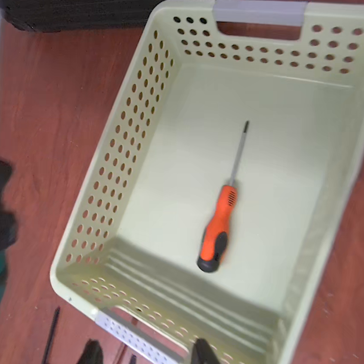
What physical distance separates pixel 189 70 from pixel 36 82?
262mm

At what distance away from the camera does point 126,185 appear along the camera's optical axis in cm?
33.7

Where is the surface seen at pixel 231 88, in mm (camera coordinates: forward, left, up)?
(343, -53, 99)

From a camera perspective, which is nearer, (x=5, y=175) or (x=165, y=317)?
(x=5, y=175)

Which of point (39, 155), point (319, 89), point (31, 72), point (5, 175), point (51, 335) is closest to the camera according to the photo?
point (5, 175)

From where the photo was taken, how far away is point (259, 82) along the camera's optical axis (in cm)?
33.5

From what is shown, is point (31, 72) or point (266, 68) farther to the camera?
point (31, 72)

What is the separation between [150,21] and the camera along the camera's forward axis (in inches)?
11.99

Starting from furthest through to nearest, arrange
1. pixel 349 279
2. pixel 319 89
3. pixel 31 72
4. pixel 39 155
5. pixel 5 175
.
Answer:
pixel 31 72, pixel 39 155, pixel 319 89, pixel 349 279, pixel 5 175

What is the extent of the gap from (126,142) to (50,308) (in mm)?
223

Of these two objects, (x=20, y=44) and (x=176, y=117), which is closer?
(x=176, y=117)

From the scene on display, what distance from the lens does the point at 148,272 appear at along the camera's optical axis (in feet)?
1.050

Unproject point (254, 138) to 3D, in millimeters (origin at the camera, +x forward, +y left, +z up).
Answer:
(321, -75, 42)

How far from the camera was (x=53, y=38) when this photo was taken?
0.469 meters

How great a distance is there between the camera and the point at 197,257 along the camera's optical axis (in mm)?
291

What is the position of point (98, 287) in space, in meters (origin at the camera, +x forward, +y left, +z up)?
(0.288, 0.088, -0.102)

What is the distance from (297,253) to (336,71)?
0.165 meters

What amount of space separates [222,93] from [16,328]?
1.266ft

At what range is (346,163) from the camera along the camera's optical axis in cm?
22.9

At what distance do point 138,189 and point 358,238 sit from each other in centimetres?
22.6

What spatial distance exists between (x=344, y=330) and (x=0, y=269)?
0.903 feet

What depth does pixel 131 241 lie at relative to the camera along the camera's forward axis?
0.336 meters

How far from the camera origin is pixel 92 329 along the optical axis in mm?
326
